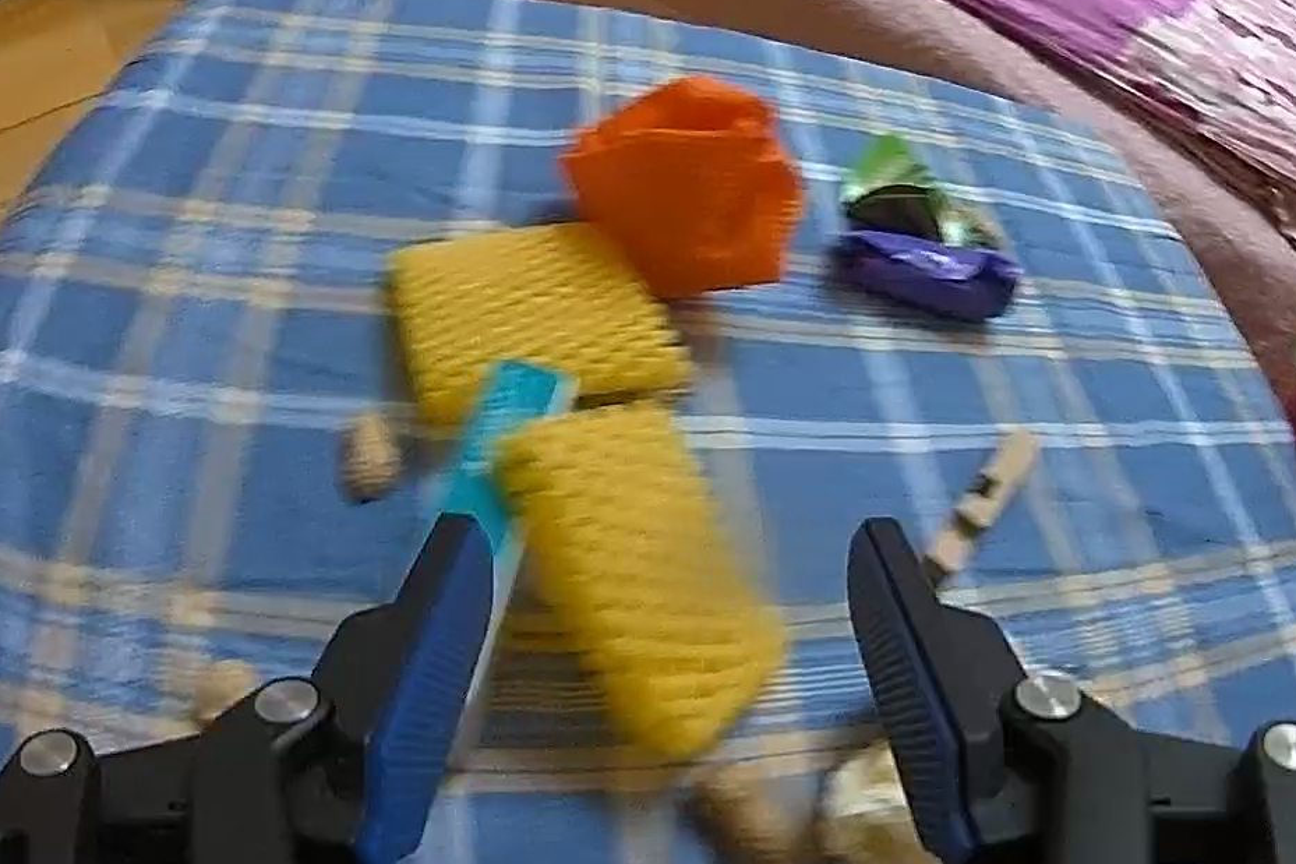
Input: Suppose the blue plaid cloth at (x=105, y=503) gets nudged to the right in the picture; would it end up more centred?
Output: yes
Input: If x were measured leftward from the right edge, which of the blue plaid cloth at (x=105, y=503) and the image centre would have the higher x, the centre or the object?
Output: the object
